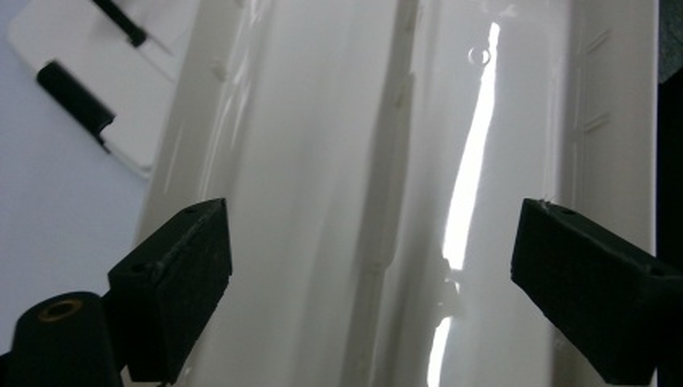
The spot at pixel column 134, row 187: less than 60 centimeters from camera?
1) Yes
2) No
1)
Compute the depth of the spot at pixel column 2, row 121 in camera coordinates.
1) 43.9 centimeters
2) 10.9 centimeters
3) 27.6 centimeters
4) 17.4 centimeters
3)
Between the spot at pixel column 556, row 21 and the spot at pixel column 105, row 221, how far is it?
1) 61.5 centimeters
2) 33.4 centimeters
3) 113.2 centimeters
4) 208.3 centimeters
2)
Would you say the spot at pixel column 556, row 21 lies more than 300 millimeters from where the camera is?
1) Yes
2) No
2)
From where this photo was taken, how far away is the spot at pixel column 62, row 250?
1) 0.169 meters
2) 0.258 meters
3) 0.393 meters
2)
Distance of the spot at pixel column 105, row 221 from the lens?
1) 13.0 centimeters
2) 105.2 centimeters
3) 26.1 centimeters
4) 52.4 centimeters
3)
